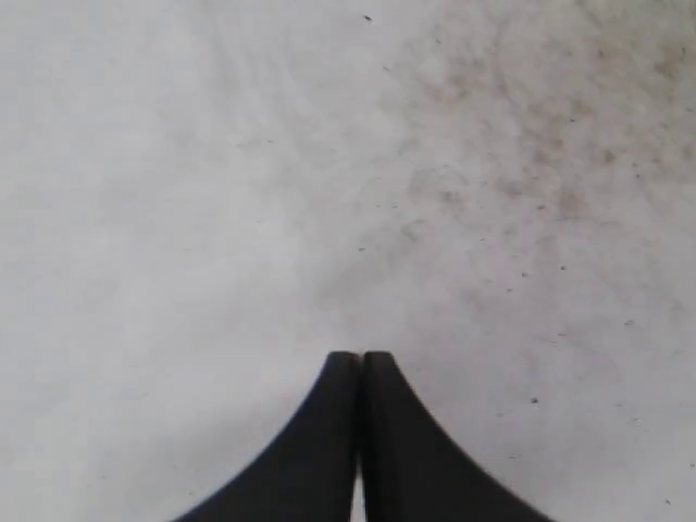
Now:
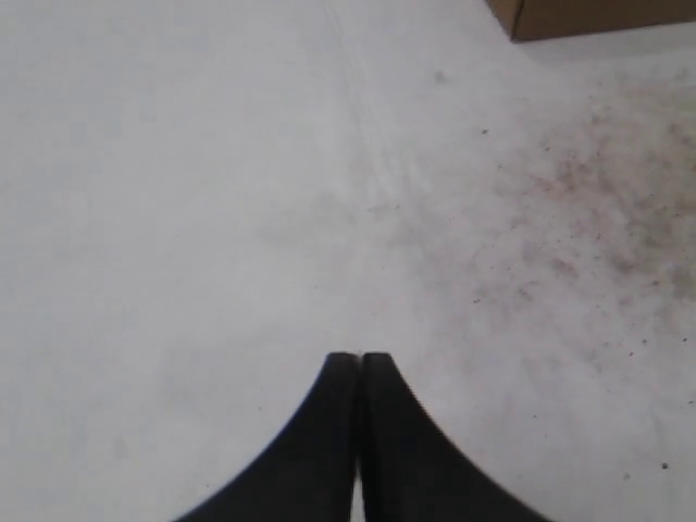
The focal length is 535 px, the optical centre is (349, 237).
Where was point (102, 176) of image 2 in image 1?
out of view
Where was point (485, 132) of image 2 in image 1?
[368, 18]
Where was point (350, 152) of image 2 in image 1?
[206, 63]
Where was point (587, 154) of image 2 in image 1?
[484, 45]
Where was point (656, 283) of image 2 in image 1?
[541, 207]
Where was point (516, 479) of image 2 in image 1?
hidden
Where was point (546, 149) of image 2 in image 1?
[439, 40]
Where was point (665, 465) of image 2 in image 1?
[531, 398]
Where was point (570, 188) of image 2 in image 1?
[462, 94]
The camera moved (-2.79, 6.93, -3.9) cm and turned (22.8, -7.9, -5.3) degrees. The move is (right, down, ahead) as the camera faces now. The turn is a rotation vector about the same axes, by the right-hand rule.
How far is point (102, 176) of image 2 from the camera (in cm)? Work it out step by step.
Match in image 1: out of view, so can't triangulate
Depth by eye ≈ 30.0 cm
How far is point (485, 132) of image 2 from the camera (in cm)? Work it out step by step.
Match in image 1: (368, 18)
Lens distortion: small
Corrected for the turn = (368, 18) rotated by (-22.8, 7.9, 5.3) degrees = (449, 246)
Shift in y = 246 - 132 = 114 px
Pixels from centre = 246 - 237 = 9 px
Depth = (focal length × move down - pixels from centre × move ahead) / shift = (535 × 6.93 - 9 × (-3.9)) / 114 = (3707.55 - (-35.1)) / 114 = 3742.65 / 114 = 32.8 cm
